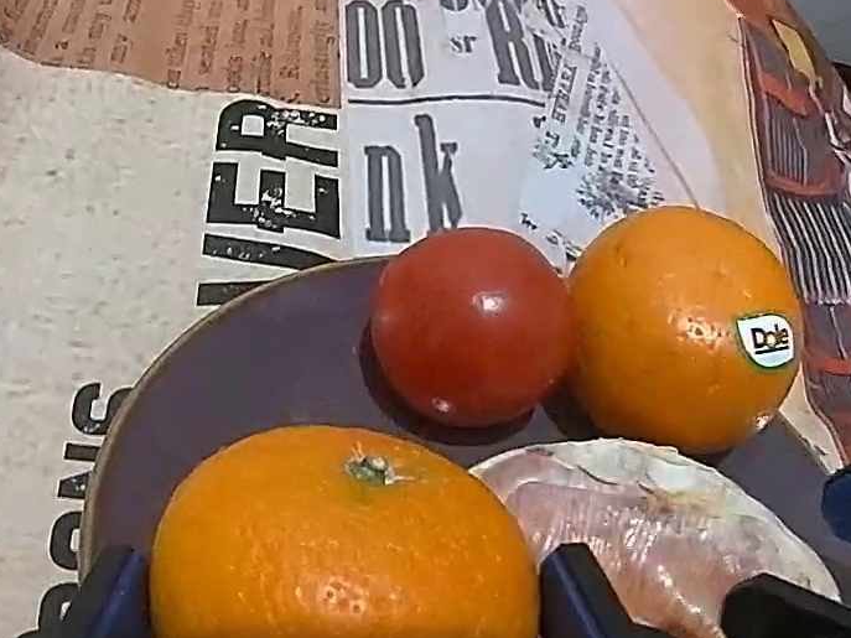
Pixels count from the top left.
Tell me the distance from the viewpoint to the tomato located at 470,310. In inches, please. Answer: The depth is 6.6 inches.
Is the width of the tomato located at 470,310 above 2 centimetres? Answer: Yes.
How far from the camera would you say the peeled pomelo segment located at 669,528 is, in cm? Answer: It's 15.8 centimetres away.
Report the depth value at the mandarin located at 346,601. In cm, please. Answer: Close to 9.8 centimetres.
